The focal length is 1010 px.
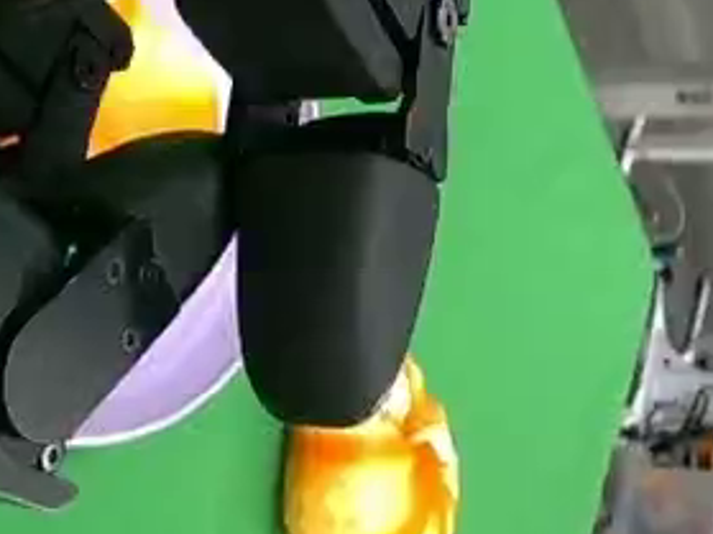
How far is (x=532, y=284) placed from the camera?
62.8 cm

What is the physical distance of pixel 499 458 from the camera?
592 millimetres

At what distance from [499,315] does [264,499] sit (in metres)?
0.226

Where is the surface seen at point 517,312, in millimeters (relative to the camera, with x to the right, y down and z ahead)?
(95, 27, 610)

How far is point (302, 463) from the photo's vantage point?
1.346ft

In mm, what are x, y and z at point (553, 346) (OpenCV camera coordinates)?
(126, 50, 658)

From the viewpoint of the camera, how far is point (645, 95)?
56.17 inches

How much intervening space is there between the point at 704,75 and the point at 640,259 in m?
0.647

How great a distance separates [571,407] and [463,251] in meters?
0.190

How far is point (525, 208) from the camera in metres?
0.615

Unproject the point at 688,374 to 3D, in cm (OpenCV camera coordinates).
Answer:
(90.9, 29.2, 282.5)

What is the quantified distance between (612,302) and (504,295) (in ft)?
0.595

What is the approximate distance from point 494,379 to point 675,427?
2.358 metres

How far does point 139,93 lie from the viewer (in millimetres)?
327

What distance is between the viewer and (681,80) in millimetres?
1372

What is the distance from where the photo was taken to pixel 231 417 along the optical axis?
39.0cm

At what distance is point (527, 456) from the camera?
625 mm

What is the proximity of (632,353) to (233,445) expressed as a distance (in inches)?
18.60
